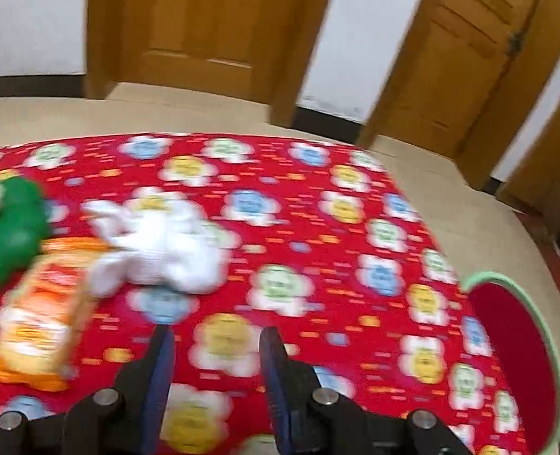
Operator: How far away does the surface at (207, 97) sit from the point where this was shot, in cm? Leave out the unit.
Robot: 152.9
Operator: Of the two, the surface at (262, 408) and the table at (333, 229), which is closest to the camera?
Robot: surface at (262, 408)
Operator: Let me know the depth of the surface at (320, 273). Answer in cm. Leave out the unit.
Robot: 23.0
